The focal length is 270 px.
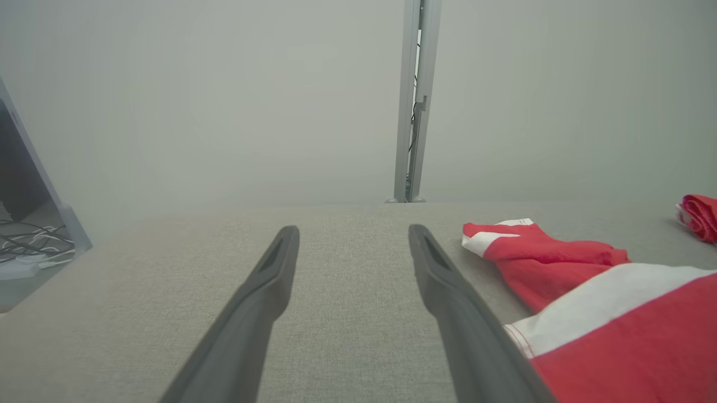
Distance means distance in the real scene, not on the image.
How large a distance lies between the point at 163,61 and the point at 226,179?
0.941 ft

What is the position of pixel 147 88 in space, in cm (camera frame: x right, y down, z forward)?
(-47.8, -28.5, 60.1)

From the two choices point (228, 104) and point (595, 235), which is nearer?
point (595, 235)

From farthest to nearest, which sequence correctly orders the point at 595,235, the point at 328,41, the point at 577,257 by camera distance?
the point at 328,41
the point at 595,235
the point at 577,257

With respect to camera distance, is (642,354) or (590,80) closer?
(642,354)

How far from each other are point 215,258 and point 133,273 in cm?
9.0

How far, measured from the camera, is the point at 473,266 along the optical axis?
29.3 cm

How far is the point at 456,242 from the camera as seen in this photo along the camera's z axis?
0.335 m

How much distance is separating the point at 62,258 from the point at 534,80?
62.92 inches

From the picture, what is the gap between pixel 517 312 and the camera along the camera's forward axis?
0.238m

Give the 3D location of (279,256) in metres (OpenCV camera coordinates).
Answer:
(-0.025, 0.014, 0.088)

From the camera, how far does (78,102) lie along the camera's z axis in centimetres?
60.5

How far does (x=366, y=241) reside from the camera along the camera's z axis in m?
0.343

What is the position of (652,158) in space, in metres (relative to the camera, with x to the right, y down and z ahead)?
(0.796, -0.151, 0.702)

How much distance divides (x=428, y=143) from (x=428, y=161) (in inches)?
1.85

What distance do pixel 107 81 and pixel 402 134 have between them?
0.687 m

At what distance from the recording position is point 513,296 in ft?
0.832

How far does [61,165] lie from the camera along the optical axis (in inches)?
26.41

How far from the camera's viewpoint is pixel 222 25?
1.826 feet

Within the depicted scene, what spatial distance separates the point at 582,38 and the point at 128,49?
99.5 cm

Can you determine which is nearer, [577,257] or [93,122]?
[577,257]

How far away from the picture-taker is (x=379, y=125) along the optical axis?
2.165 feet

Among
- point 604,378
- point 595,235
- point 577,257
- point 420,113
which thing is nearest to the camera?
point 604,378
